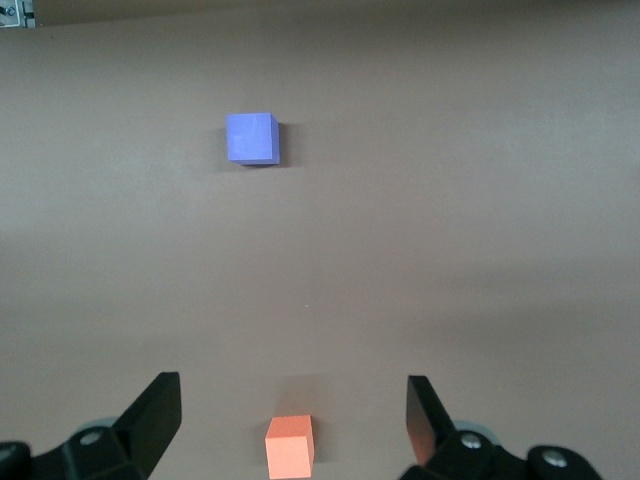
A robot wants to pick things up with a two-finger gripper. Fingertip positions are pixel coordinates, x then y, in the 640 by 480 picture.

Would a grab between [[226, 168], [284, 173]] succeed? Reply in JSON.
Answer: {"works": false, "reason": "slips"}

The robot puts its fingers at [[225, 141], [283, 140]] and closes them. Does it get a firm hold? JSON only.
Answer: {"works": true}

